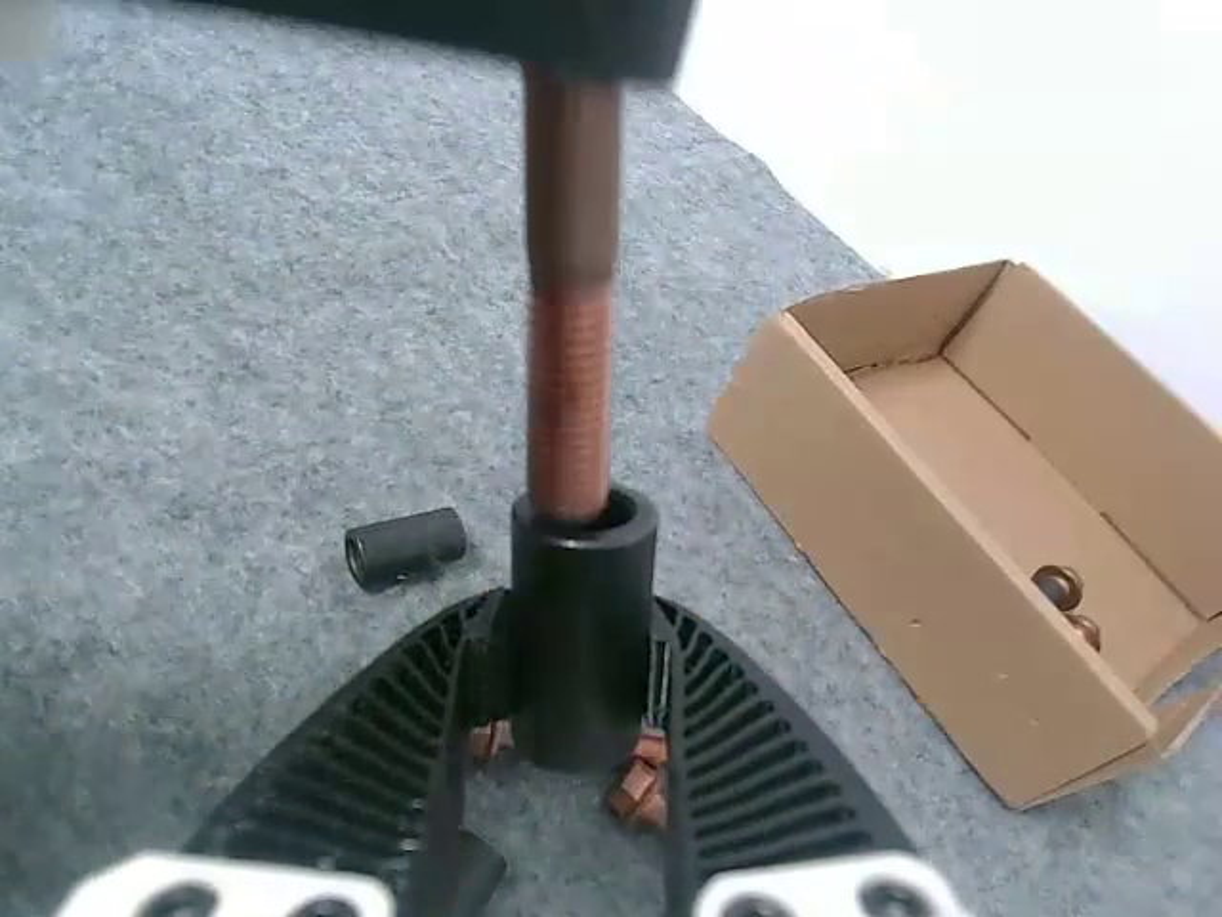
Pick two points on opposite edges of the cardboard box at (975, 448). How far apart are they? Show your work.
Physical size ~ 19.6 cm
Endpoints: (850, 289), (1195, 726)
Apparent size = sqrt((1195 - 850)**2 + (726 - 289)**2) = 557 px
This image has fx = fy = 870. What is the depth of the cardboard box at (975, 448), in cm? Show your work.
Distance = focal length * physical size / apparent size = 870 * 19.6 / 557 = 30.6 cm
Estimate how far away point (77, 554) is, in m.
0.245
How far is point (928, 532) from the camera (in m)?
0.291
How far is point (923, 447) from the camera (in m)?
0.415
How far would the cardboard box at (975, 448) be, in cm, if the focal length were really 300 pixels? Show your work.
Distance = focal length * physical size / apparent size = 300 * 19.6 / 557 = 10.6 cm
